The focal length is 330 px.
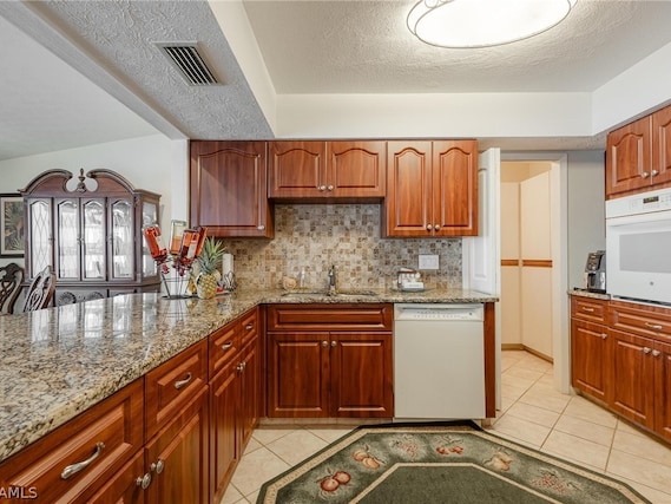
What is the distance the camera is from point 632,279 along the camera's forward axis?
7.41ft

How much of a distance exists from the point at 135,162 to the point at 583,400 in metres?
5.39

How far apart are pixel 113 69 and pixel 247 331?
150cm

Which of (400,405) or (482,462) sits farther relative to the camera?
(400,405)

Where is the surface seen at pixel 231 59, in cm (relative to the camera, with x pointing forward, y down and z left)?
(153, -89, 48)

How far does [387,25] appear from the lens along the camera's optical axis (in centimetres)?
180

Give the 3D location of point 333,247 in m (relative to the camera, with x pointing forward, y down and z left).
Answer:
(2.89, -0.04, 0.02)

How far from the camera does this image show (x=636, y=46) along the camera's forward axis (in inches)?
80.7

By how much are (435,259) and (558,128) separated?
1.35 m

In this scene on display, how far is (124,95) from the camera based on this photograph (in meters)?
1.82

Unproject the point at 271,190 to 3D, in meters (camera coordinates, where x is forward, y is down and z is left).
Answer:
(2.57, -0.48, 0.50)

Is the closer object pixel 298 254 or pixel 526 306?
pixel 298 254

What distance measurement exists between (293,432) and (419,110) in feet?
8.25

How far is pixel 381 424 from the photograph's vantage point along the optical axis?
2346 mm

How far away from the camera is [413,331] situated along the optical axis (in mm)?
2308

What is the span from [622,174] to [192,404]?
3016 mm

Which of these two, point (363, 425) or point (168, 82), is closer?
point (168, 82)

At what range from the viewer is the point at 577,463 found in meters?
1.92

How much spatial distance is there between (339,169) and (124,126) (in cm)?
291

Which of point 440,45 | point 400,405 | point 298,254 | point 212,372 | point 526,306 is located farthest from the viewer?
point 526,306

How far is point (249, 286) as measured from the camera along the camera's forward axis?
2.88 meters

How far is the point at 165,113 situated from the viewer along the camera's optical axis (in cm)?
210

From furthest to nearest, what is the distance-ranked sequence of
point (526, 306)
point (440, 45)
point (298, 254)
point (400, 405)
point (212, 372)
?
1. point (526, 306)
2. point (298, 254)
3. point (400, 405)
4. point (440, 45)
5. point (212, 372)
